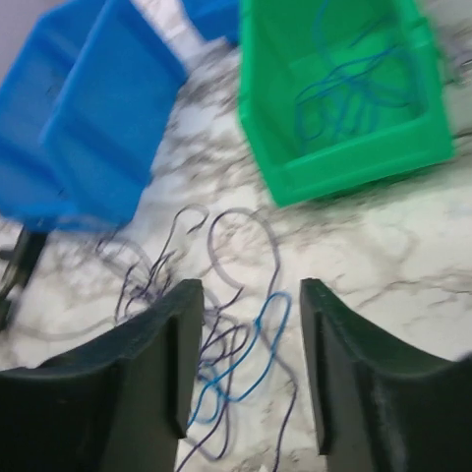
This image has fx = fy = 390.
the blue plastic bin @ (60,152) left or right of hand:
Left.
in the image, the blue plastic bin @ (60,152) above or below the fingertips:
Above.
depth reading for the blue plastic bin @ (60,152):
31.2 cm.
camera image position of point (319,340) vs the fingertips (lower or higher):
Lower.
